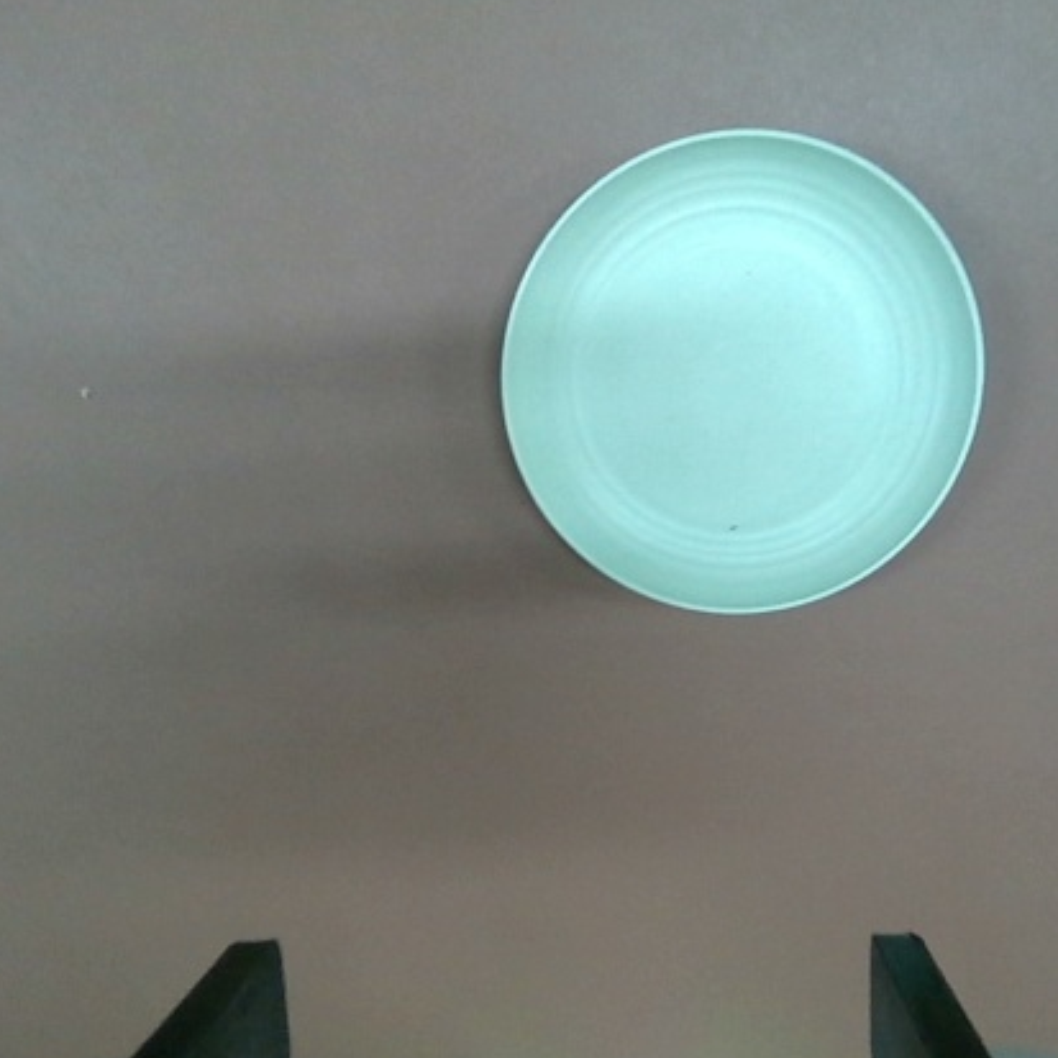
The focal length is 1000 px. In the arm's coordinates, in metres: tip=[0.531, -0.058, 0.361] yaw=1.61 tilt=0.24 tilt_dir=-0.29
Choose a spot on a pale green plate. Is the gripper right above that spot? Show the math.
Pale green plate: at (741, 375)
Going straight down, the gripper lands at: (671, 471)
Offset right in the picture ≈ 0.035 m
Offset up in the picture ≈ 0.047 m
Picture right, in the arm's axes = (cos(yaw), sin(yaw)) = (cos(1.61), sin(1.61)) = (-0.039, 0.999)
Picture up, in the arm's axes = (-sin(yaw), cos(yaw)) = (-0.999, -0.039)
Move = offset right · picture right + offset up · picture up = 0.035 · (-0.039, 0.999) + 0.047 · (-0.999, -0.039) = (-0.048, 0.033) m
New position = tip + move = (0.531, -0.058) + (-0.048, 0.033) = (0.483, -0.025) m
Distance to move = √((-0.048)² + 0.033²) = 0.058 m
Lined up (within 0.02 m)? 0.058 ≥ 0.02, so no
